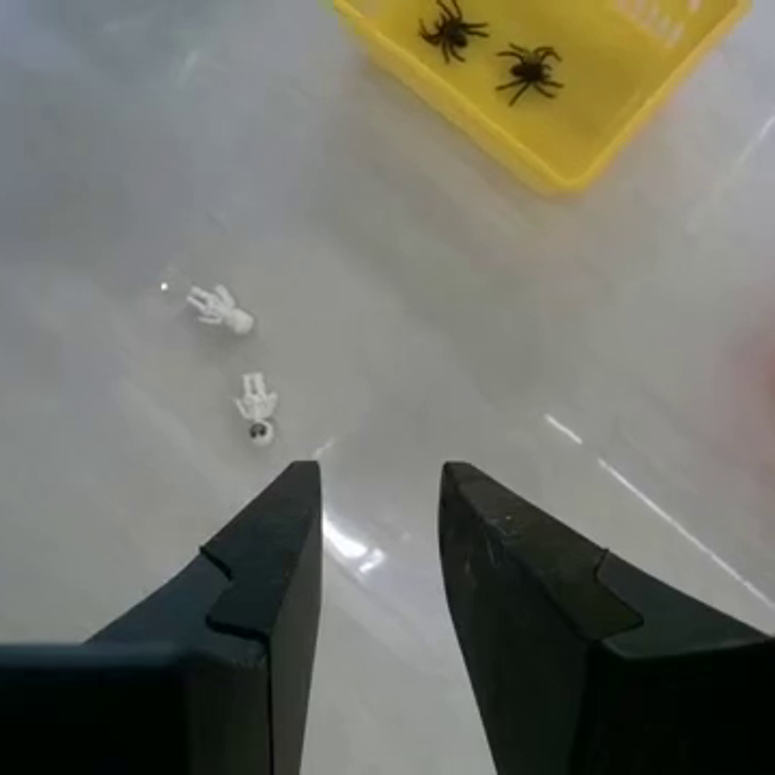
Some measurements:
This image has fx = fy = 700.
Would telling the robot to swing its gripper leftward in the camera frame send it toward it or away from it, with respect to the small black spider-like trinket at pixel (451,33)? Answer: away from it
If you ran np.flipud on the photo, which side would the yellow basket at pixel (631,44) appear on, left or right? Answer: right
